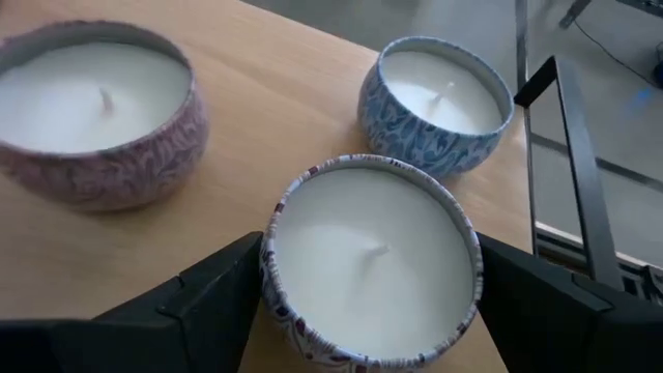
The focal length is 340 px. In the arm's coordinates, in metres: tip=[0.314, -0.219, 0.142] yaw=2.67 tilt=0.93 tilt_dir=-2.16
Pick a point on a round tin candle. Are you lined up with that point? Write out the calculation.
Round tin candle: at (370, 258)
Going straight down, the gripper lands at: (371, 244)
Gap right in the image ≈ -0.004 m
Gap up in the image ≈ -0.009 m
Image right, in the arm's axes = (cos(yaw), sin(yaw)) = (cos(2.67), sin(2.67)) = (-0.891, 0.454)
Image up, in the arm's axes = (-sin(yaw), cos(yaw)) = (-0.454, -0.891)
Move = gap right × image right + gap up × image up = -0.004 × (-0.891, 0.454) + (-0.009) × (-0.454, -0.891) = (0.008, 0.006) m
Goal = tip + move = (0.314, -0.219) + (0.008, 0.006) = (0.322, -0.213) m
Distance to move = √(0.008² + 0.006²) = 0.010 m
Lined up (within 0.02 m)? 0.010 < 0.02, so yes
